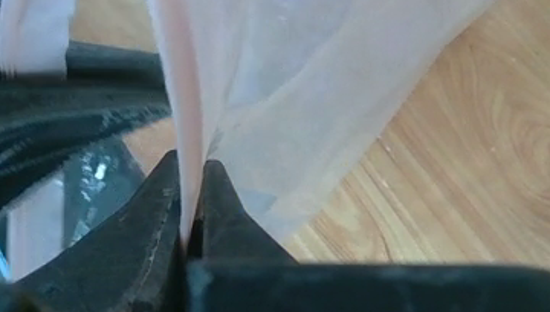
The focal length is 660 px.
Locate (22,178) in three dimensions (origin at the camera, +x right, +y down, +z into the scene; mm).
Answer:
(-71, 6, 180)

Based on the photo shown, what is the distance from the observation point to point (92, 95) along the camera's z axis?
16.0 centimetres

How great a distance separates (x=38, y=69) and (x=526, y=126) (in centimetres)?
18.7

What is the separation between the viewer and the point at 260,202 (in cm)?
30.2

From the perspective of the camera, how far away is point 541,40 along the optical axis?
25.3 centimetres

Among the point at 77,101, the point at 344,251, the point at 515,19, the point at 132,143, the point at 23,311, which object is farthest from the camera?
the point at 132,143

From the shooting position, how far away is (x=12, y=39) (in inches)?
5.82

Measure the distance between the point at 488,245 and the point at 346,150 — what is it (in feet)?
0.22

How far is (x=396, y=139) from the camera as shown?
285mm

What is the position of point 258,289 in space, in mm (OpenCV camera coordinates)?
(-1, 7, 35)

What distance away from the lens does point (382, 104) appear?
0.929 ft

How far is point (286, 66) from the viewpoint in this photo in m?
0.28

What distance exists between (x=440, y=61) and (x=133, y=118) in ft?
0.48

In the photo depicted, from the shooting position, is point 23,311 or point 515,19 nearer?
point 23,311

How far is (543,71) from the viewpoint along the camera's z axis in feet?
0.83

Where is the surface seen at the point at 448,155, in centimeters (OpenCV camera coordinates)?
(7.0, -0.1, 27.6)

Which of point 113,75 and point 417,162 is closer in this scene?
point 113,75

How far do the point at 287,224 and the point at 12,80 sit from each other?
18.1 centimetres

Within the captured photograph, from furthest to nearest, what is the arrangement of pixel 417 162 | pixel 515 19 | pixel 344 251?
pixel 344 251 → pixel 417 162 → pixel 515 19

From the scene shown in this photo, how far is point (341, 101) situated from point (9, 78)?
162 millimetres

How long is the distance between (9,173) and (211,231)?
0.10 metres

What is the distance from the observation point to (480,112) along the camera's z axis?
267 millimetres

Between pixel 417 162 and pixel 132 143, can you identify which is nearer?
pixel 417 162
